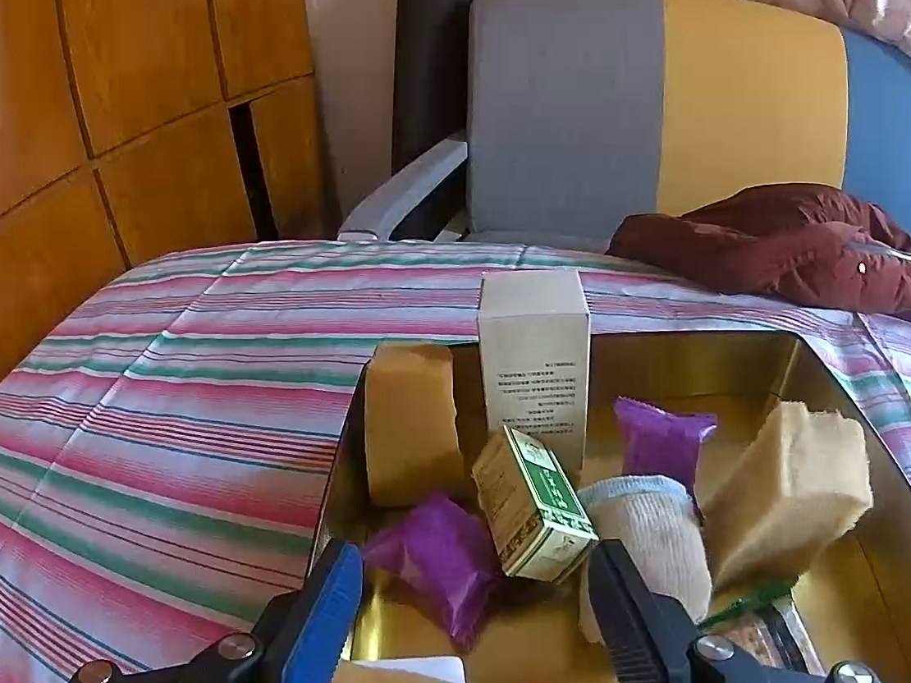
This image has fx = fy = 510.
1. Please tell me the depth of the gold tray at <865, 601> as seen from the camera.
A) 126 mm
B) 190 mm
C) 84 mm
B
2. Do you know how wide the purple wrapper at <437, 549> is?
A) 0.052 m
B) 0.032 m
A
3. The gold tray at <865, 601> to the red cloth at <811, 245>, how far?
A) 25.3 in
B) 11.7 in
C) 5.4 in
B
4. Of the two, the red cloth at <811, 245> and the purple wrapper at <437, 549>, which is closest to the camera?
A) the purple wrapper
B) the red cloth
A
